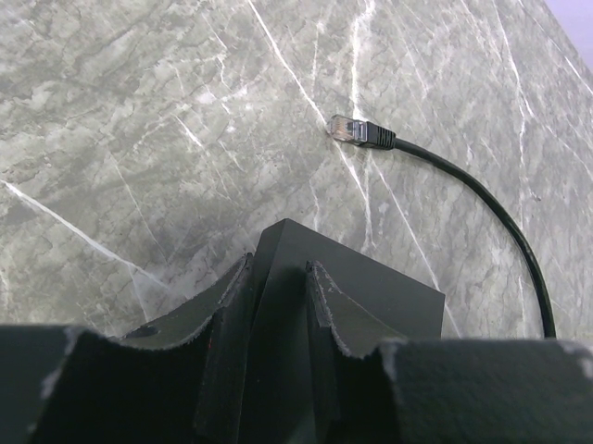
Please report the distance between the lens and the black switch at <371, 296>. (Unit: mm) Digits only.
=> 168
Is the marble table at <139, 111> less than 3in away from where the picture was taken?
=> no
